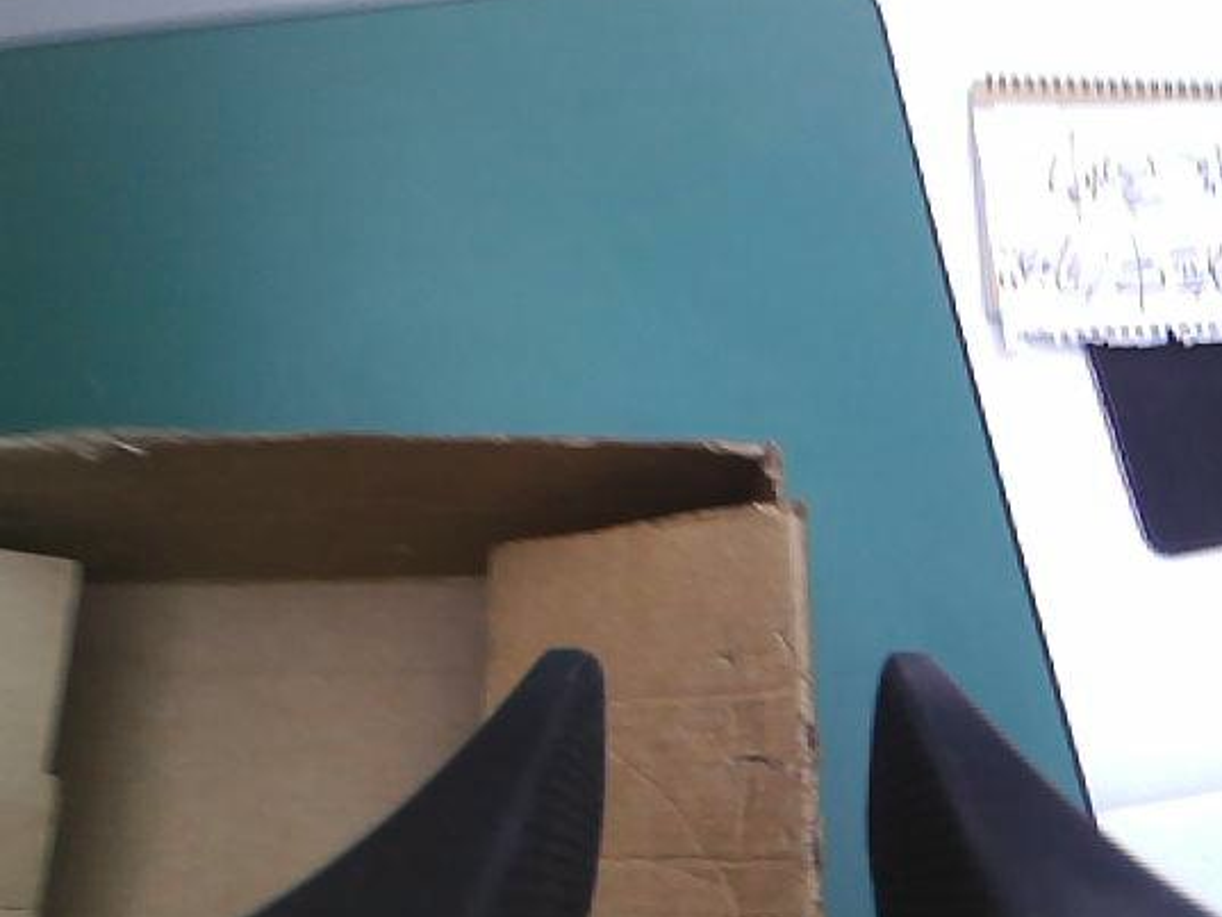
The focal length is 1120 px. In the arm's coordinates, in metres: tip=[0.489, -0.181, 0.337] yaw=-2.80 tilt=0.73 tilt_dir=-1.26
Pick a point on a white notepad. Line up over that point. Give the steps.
White notepad: pixel (1161, 217)
Where the gripper would land: (702, 820)
Offset right in the image: about 0.184 m
Offset up in the image: about 0.240 m
Image right, in the arm's axes = (cos(yaw), sin(yaw)) = (cos(-2.80), sin(-2.80)) = (-0.942, -0.335)
Image up, in the arm's axes = (-sin(yaw), cos(yaw)) = (0.335, -0.942)
Move = offset right * image right + offset up * image up = 0.184 * (-0.942, -0.335) + 0.240 * (0.335, -0.942) = (-0.093, -0.288) m
Goal = tip + move = (0.489, -0.181) + (-0.093, -0.288) = (0.396, -0.469) m
Distance to move = sqrt((-0.093)^2 + (-0.288)^2) = 0.303 m
Lined up already (within 0.02 m)? 0.303 >= 0.02, so no
